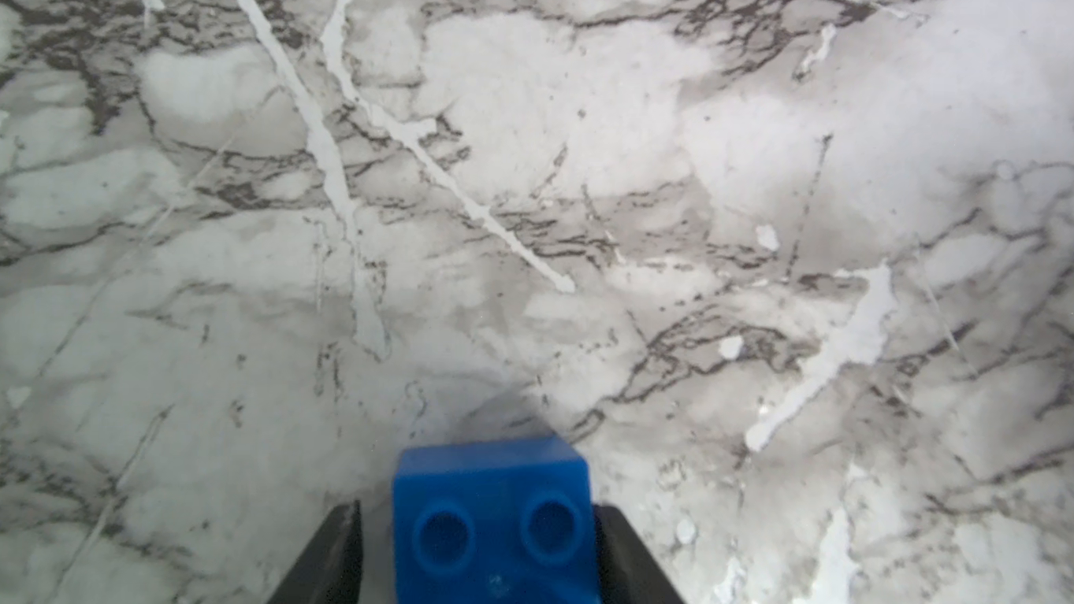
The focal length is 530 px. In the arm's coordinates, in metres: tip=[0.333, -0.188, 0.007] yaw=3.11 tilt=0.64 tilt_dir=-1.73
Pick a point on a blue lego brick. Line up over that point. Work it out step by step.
Blue lego brick: at (496, 567)
Going straight down, the gripper lands at: (467, 531)
Error right in the picture ≈ 0.002 m
Error up in the picture ≈ 0.001 m
Picture right, in the arm's axes = (cos(yaw), sin(yaw)) = (cos(3.11), sin(3.11)) = (-1.000, 0.032)
Picture up, in the arm's axes = (-sin(yaw), cos(yaw)) = (-0.032, -1.000)
Move = error right × picture right + error up × picture up = 0.002 × (-1.000, 0.032) + 0.001 × (-0.032, -1.000) = (-0.002, -0.001) m
New position = tip + move = (0.333, -0.188) + (-0.002, -0.001) = (0.331, -0.189) m
Length of the move = √((-0.002)² + (-0.001)²) = 0.002 m
Lined up to begin with (within 0.02 m)? 0.002 < 0.02, so yes
